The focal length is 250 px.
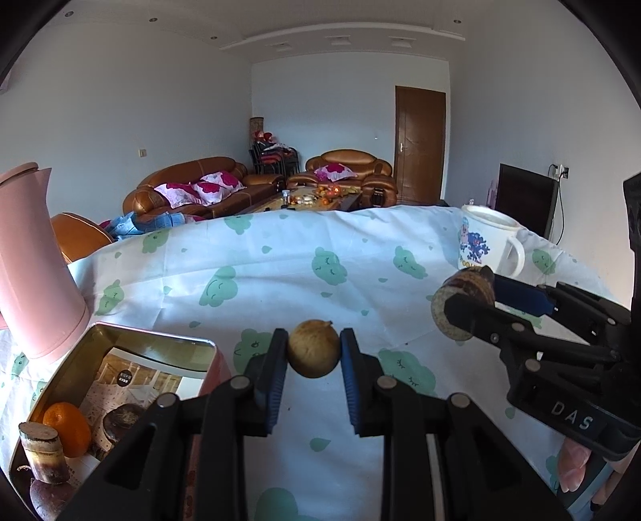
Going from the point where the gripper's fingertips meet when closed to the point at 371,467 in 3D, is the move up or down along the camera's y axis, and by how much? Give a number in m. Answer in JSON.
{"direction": "down", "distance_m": 0.088}

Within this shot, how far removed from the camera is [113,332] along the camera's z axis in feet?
0.55

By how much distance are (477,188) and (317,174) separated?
222.4 cm

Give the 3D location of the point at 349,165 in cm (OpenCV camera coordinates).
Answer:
(53.2, -164.1, 341.4)

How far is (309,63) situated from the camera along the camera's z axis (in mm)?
3109

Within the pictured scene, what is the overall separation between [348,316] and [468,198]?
3.48m

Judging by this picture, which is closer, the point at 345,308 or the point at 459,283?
the point at 459,283

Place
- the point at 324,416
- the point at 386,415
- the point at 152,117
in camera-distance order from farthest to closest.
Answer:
the point at 152,117
the point at 324,416
the point at 386,415

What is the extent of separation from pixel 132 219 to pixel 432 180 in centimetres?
422.2

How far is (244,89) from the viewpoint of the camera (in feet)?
11.05

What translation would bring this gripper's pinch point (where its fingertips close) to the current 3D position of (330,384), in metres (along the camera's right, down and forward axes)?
(0.014, 0.052, 0.049)

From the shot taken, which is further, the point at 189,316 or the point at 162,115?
the point at 162,115

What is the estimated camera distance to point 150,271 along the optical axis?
0.29m

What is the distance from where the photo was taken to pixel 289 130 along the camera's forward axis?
3816 mm

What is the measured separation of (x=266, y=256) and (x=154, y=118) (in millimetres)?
3024

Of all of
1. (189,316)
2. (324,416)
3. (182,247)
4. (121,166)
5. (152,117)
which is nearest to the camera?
(324,416)

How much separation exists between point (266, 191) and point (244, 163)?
140.7cm

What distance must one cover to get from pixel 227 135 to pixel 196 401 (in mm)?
4194

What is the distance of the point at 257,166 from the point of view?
3.76 metres

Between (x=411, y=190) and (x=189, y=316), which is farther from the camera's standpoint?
(x=411, y=190)

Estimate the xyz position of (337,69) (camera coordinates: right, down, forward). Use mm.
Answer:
(410, -3471, 3077)

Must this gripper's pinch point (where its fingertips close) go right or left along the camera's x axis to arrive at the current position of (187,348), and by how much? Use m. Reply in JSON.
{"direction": "left", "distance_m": 0.095}

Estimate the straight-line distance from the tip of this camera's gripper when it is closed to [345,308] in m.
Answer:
0.13

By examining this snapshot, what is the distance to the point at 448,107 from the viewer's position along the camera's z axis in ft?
9.61

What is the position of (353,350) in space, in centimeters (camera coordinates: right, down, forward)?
(1.7, 3.2, 9.8)

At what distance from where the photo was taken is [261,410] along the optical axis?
0.07 metres

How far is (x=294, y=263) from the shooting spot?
13.03 inches
